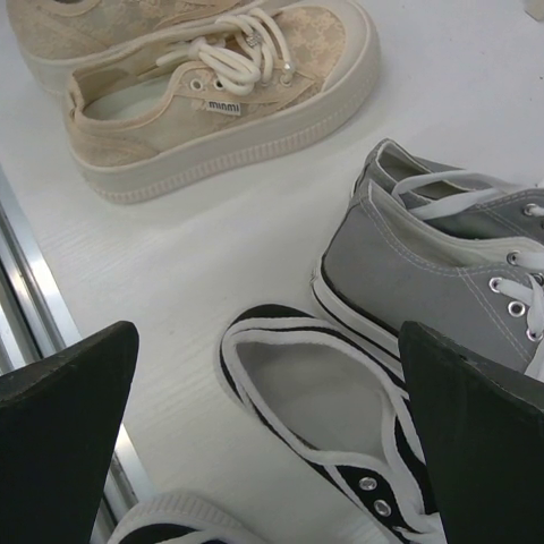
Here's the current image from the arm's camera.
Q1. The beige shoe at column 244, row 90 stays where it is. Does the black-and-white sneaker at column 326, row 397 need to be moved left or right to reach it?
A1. left

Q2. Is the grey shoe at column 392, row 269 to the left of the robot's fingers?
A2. no

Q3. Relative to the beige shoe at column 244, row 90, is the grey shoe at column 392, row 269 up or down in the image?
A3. down

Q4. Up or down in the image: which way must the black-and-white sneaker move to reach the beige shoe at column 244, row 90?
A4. up

